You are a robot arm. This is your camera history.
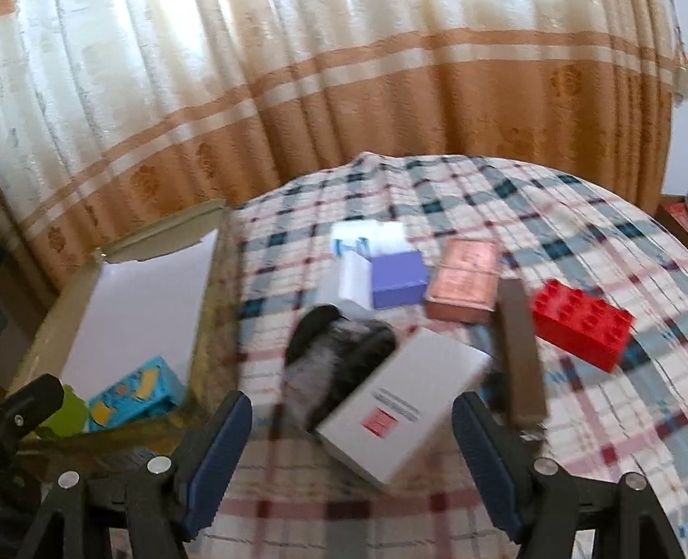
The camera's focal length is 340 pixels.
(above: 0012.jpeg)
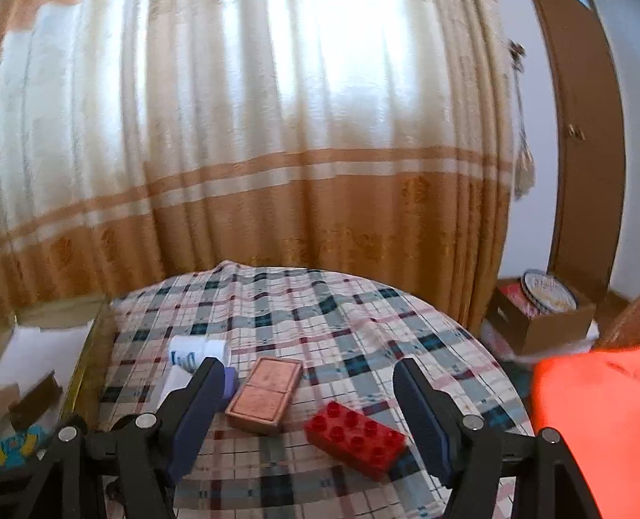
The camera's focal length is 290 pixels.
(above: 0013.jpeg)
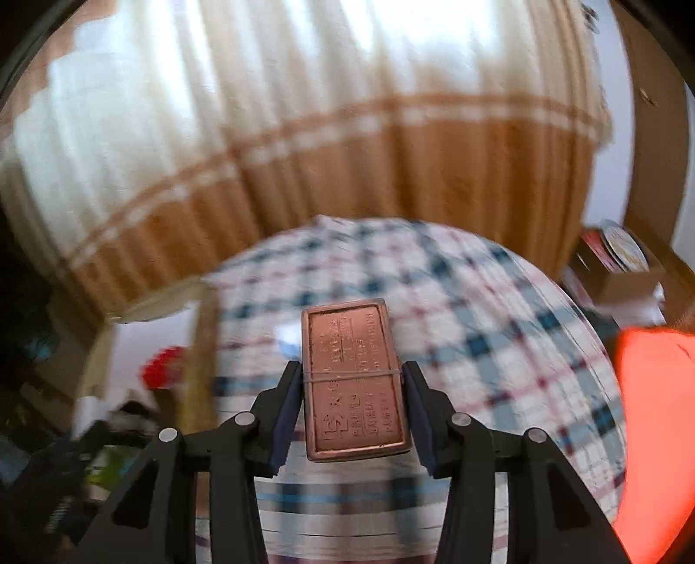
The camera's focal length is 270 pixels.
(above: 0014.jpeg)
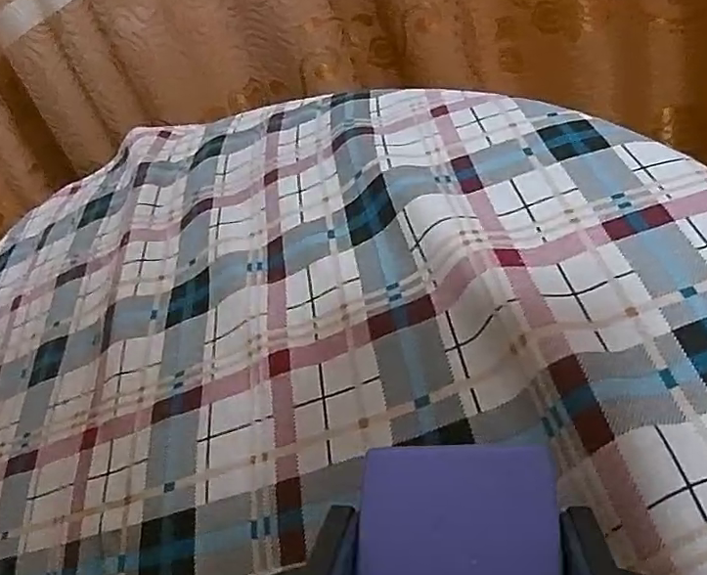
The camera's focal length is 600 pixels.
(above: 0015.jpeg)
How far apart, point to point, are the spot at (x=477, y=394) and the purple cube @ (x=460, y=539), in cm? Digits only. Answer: 5.2
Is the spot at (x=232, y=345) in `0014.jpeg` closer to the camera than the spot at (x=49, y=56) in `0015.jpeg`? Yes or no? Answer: Yes.
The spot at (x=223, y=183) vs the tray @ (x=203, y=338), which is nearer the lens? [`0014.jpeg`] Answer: tray @ (x=203, y=338)
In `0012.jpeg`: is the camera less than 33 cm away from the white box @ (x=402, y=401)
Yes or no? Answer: Yes.
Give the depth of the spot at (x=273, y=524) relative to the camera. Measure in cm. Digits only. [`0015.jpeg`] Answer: 14.6
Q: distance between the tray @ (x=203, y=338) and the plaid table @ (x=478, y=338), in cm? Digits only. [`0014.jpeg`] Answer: 27.1
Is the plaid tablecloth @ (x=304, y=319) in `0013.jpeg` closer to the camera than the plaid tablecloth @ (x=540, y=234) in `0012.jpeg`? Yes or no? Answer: No.
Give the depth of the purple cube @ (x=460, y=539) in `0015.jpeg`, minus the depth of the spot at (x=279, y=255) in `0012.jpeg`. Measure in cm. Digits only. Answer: -22.7
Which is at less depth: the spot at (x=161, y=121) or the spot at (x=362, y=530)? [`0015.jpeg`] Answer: spot at (x=362, y=530)
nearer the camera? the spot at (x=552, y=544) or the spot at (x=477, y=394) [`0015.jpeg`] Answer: spot at (x=552, y=544)
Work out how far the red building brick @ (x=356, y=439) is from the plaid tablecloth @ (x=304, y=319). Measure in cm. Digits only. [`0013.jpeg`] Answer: 18.6
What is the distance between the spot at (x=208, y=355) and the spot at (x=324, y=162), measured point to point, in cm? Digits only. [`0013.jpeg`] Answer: 47.5
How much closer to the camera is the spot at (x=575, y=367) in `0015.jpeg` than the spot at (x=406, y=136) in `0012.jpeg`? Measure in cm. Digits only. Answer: 43.5
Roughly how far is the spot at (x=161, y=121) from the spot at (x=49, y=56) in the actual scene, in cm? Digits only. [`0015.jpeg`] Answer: 12.9
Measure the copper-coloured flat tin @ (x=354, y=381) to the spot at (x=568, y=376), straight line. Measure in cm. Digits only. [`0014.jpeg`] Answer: 18.2
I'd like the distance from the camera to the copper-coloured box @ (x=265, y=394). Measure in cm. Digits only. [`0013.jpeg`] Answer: 20.6
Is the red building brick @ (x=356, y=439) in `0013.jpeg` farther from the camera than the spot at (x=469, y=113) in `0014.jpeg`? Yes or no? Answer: No.
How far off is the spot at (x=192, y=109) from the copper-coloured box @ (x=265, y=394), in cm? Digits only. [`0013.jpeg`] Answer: 56.1
